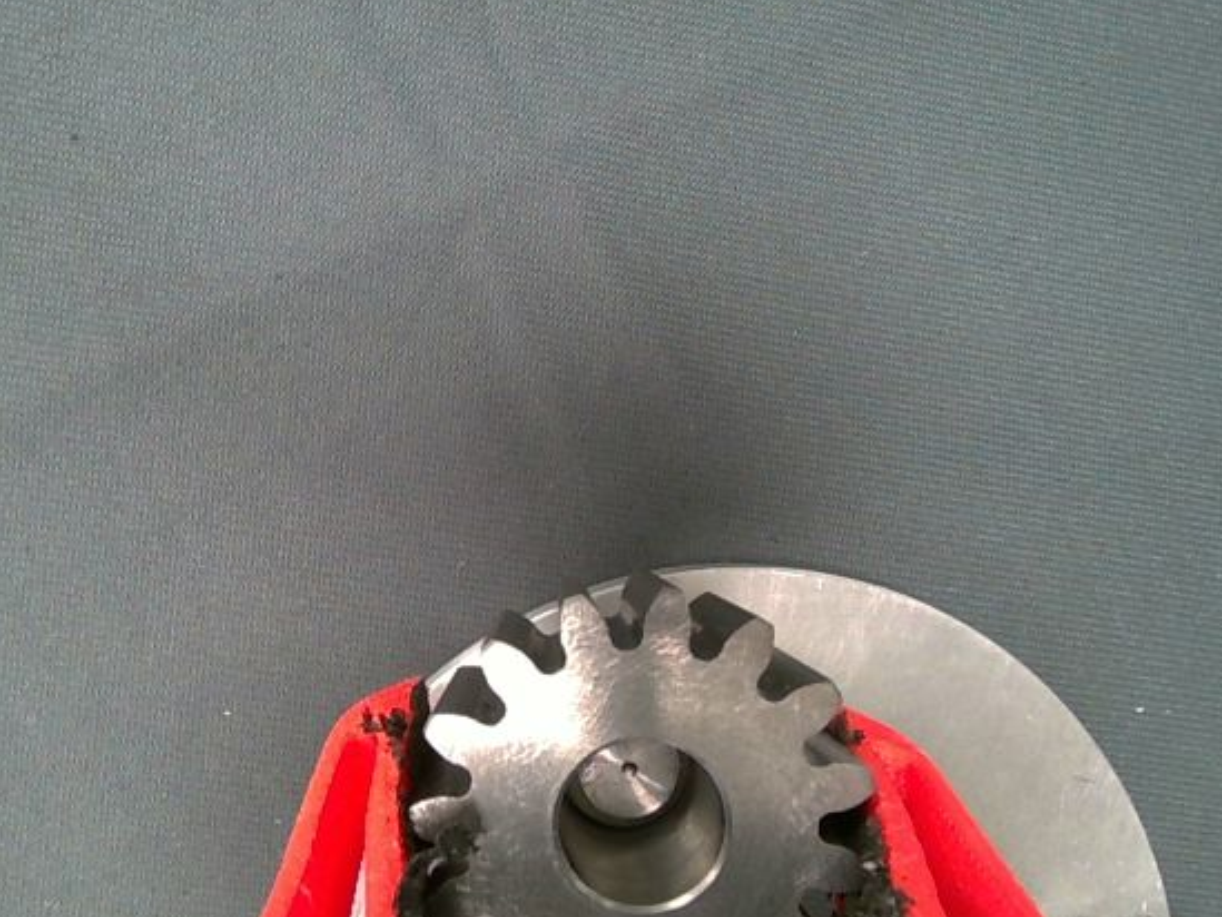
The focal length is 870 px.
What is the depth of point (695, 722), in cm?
7.5
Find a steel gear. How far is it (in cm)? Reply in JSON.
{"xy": [655, 773], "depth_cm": 9.0}
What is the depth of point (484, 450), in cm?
12.6
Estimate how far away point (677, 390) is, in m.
0.129
